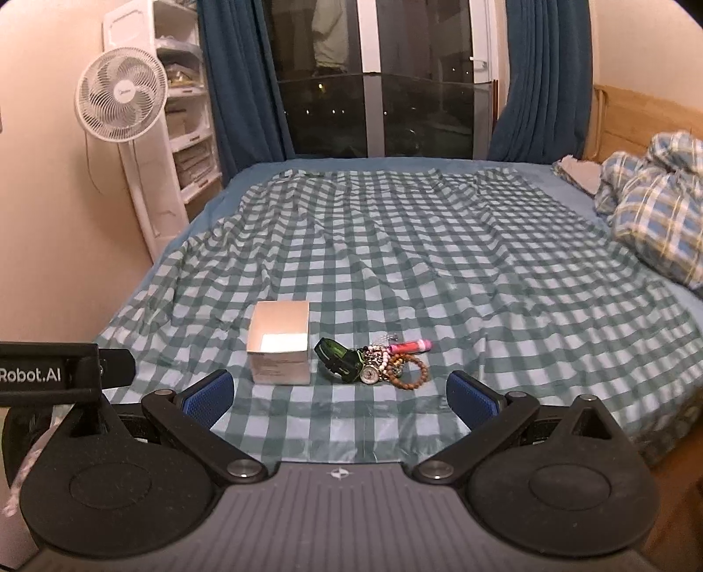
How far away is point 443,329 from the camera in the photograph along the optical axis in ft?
1.797

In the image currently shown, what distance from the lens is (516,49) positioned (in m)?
1.167

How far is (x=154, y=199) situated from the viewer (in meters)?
1.171

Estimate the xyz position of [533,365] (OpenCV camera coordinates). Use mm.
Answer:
(307, 116, 456)

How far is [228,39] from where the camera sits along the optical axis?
116.3 cm

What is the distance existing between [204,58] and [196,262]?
122.9 cm

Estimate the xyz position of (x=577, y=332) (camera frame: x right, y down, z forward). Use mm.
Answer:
(441, 73, 497)

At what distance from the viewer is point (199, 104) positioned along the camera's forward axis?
1.353 m

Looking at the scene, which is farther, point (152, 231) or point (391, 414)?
point (152, 231)

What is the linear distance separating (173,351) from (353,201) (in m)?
0.783

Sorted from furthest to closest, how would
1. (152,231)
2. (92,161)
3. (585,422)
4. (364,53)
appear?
(364,53) → (152,231) → (92,161) → (585,422)

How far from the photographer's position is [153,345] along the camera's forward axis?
1.676 feet

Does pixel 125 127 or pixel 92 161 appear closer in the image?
pixel 125 127

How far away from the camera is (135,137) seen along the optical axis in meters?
0.842

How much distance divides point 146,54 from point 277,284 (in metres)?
0.955

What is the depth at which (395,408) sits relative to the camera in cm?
41.8

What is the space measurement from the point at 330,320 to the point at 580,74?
1901 millimetres

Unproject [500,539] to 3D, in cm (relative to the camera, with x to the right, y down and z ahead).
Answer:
(2.5, 3.8, 3.6)

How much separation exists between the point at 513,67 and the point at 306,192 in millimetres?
1330

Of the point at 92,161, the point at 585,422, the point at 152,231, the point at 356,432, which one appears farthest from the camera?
the point at 152,231

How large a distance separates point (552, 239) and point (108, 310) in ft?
5.213

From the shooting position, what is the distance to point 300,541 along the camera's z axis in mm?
39

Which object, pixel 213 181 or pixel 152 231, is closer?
pixel 152 231
